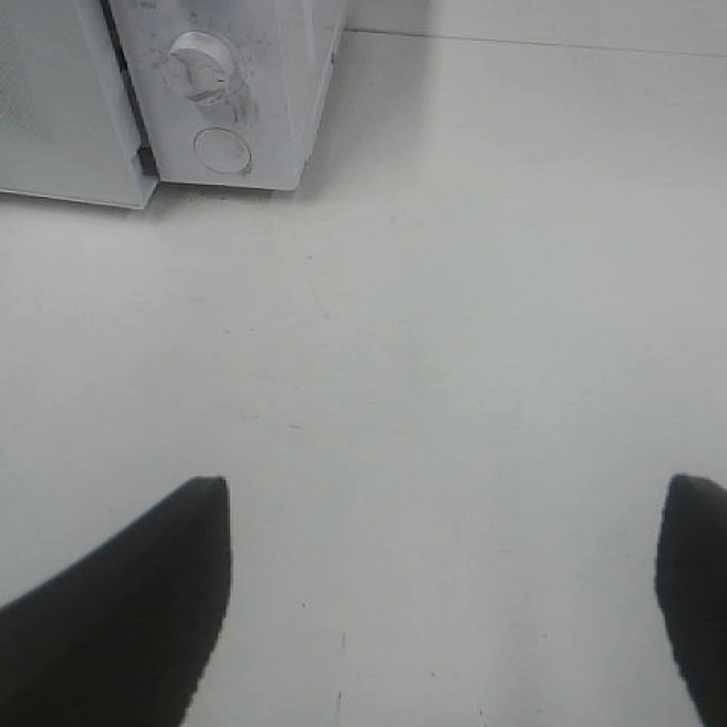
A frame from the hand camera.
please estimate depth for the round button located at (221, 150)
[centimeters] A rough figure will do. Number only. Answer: 49
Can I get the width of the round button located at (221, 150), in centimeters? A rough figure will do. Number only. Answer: 4
